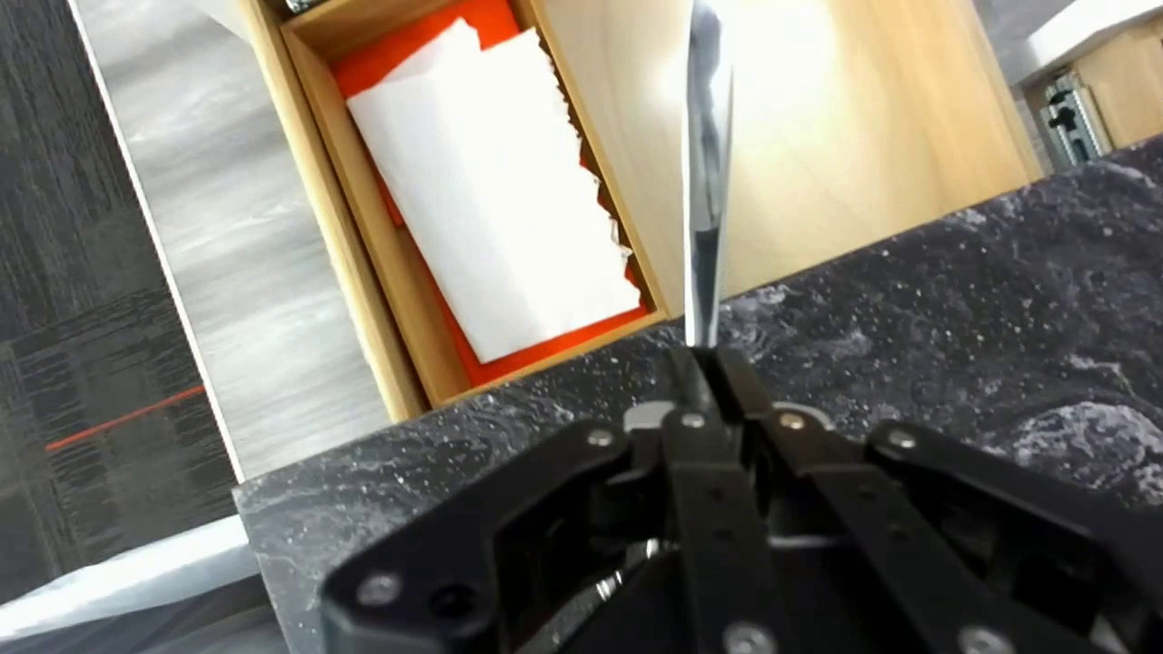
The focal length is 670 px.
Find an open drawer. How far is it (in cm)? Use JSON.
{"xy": [891, 153], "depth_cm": 43.2}
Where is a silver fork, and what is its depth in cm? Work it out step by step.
Position in the image: (707, 173)
Opposite edges: (682, 172), (728, 174)
Size in pixels = √((728 - 682)² + (174 - 172)²) = 46 px
Physical size ≈ 1.1 cm
Depth = focal length × physical size / size in pixels = 670 × 1.1 / 46 = 16.0 cm
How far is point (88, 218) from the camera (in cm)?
126.7
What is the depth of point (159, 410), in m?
1.248
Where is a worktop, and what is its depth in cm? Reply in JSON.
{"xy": [908, 290], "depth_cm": 28.4}
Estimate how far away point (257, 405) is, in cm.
122.9
